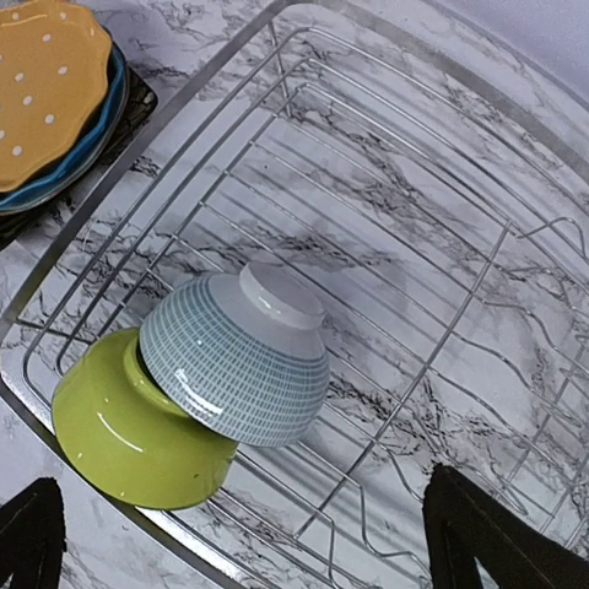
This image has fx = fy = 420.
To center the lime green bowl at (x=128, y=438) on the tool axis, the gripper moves 5.2 cm left and 5.3 cm down.
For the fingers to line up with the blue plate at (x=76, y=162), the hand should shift 12.3 cm left.
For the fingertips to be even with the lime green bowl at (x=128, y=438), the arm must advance 7.1 cm.
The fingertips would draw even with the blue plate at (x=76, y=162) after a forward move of 24.5 cm.
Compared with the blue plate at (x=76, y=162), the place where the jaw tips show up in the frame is lower.
